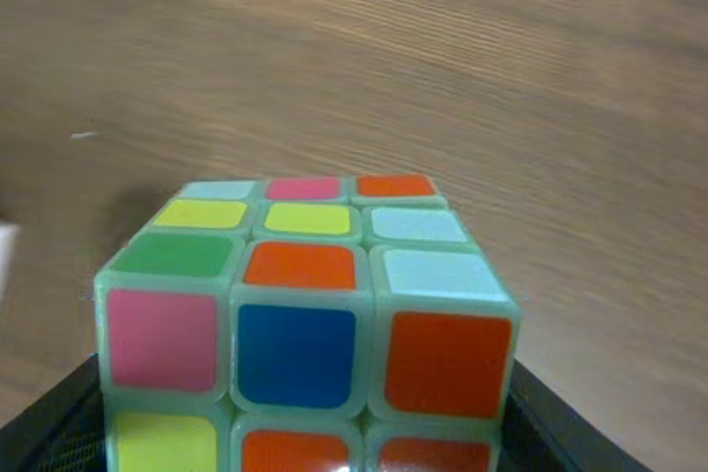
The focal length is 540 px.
the cube at 299,307 breadth: 1.8 cm
estimated depth of the cube at 299,307: 6.7 cm
